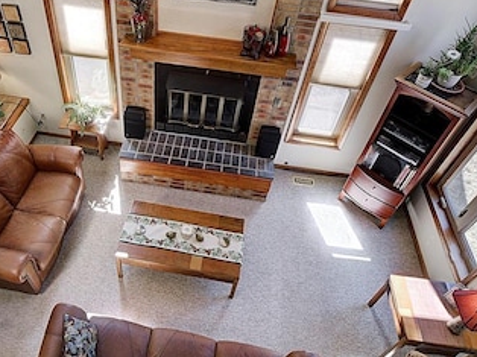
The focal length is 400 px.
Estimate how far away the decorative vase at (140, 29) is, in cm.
396.7
